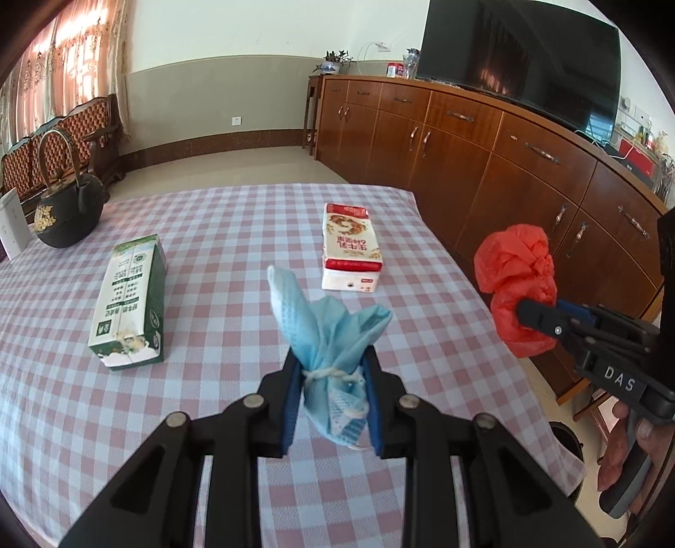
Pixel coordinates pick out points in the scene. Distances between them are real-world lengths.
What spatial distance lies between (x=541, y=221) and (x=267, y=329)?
2.920 feet

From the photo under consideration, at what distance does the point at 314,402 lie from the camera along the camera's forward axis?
3.52 inches

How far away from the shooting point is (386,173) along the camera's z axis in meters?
1.295

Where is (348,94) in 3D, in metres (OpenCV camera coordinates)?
(0.120, -1.285, 1.360)

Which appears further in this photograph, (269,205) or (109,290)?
(269,205)

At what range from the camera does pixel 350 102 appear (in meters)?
1.370

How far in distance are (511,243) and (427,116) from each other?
3.622 ft

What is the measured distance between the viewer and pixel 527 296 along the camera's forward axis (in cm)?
13.8

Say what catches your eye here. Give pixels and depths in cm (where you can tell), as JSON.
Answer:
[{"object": "blue mask", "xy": [333, 333], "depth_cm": 10.5}, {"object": "black kettle", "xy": [70, 211]}, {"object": "wooden cabinets", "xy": [498, 169], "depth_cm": 71.1}, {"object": "green carton", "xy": [131, 304], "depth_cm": 15.2}, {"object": "tablecloth", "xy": [220, 236], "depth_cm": 28.5}, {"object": "red bag", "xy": [517, 287], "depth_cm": 14.1}]

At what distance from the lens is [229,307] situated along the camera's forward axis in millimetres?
210

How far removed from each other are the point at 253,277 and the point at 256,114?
243.9 cm

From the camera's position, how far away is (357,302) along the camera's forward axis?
0.229 m

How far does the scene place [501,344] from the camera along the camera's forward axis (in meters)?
0.206

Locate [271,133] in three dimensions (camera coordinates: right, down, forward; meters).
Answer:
(-0.573, -1.505, 2.158)

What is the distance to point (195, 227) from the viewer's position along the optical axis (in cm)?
29.5

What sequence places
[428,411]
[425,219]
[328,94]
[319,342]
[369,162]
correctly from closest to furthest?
1. [428,411]
2. [319,342]
3. [425,219]
4. [369,162]
5. [328,94]

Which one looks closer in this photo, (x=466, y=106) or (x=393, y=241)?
(x=393, y=241)

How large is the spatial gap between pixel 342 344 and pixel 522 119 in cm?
97.2
